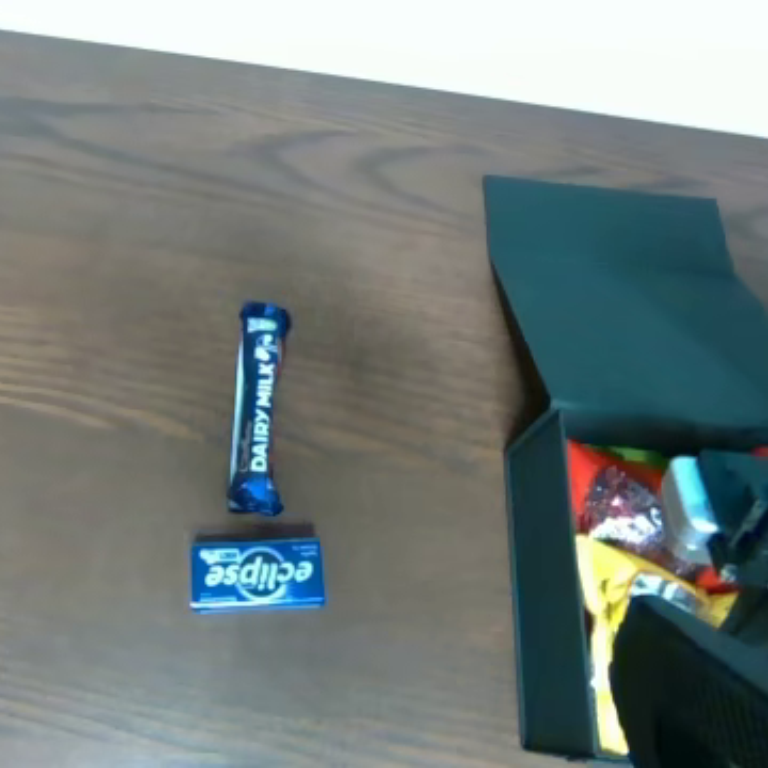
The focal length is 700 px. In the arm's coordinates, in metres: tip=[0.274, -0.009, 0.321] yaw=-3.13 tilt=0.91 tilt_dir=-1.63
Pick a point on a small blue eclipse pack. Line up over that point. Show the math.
Small blue eclipse pack: at (259, 574)
Where the gripper would land: (234, 698)
Gap right in the image ~ 0.011 m
Gap up in the image ~ 0.066 m
Image right, in the arm's axes = (cos(yaw), sin(yaw)) = (cos(-3.13), sin(-3.13)) = (-1.000, -0.012)
Image up, in the arm's axes = (-sin(yaw), cos(yaw)) = (0.012, -1.000)
Move = gap right * image right + gap up * image up = 0.011 * (-1.000, -0.012) + 0.066 * (0.012, -1.000) = (-0.010, -0.066) m
Target = tip + move = (0.274, -0.009) + (-0.010, -0.066) = (0.264, -0.075) m
Length of the move = sqrt((-0.010)**2 + (-0.066)**2) = 0.067 m
Lined up before moving (within 0.02 m)? 0.067 >= 0.02, so no
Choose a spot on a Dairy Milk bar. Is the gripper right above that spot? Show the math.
Dairy Milk bar: at (261, 410)
Where the gripper would land: (234, 698)
Gap right in the image ~ 0.009 m
Gap up in the image ~ 0.165 m
Image right, in the arm's axes = (cos(yaw), sin(yaw)) = (cos(-3.13), sin(-3.13)) = (-1.000, -0.012)
Image up, in the arm's axes = (-sin(yaw), cos(yaw)) = (0.012, -1.000)
Move = gap right * image right + gap up * image up = 0.009 * (-1.000, -0.012) + 0.165 * (0.012, -1.000) = (-0.007, -0.165) m
Target = tip + move = (0.274, -0.009) + (-0.007, -0.165) = (0.267, -0.174) m
Length of the move = sqrt((-0.007)**2 + (-0.165)**2) = 0.165 m
Lined up (within 0.02 m)? 0.165 >= 0.02, so no
